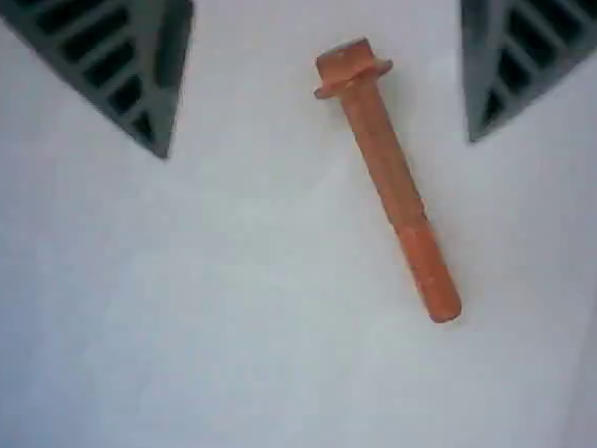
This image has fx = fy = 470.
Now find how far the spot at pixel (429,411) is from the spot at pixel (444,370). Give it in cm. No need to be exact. 2 centimetres
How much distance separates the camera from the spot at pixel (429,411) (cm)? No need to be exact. 24 centimetres
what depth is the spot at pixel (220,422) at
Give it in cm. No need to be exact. 24 centimetres
